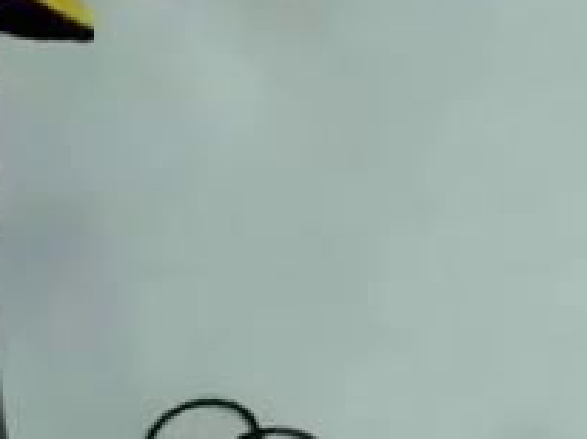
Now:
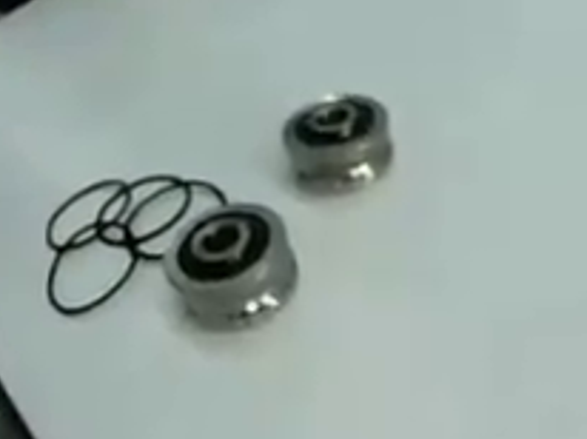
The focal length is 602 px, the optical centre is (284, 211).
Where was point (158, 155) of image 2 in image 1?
[313, 388]
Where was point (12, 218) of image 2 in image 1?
[100, 391]
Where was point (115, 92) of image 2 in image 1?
[277, 205]
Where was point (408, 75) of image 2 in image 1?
out of view
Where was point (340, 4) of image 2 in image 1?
out of view
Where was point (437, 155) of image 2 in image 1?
out of view
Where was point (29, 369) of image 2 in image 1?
out of view
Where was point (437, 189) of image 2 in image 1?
out of view
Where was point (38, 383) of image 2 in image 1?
out of view
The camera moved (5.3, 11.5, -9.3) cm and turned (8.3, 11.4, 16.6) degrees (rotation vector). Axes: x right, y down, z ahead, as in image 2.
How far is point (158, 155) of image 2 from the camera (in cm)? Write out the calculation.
In image 1: (313, 388)
Lens distortion: small
With the camera's turn undone = (313, 388) rotated by (-8.3, -11.4, -16.6) degrees = (258, 488)
Disparity in y = 488 - 155 = 333 px
Pixels from centre = 488 - 211 = 277 px
Depth = (focal length · move down - pixels from centre · move ahead) / disparity = (602 · 11.5 - 277 · (-9.3)) / 333 = (6923 - (-2576.1)) / 333 = 9499.1 / 333 = 28.5 cm
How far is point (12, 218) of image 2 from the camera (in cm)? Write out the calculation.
In image 1: (100, 391)
Lens distortion: too large to triangulate
Estimated depth ≈ 27.5 cm
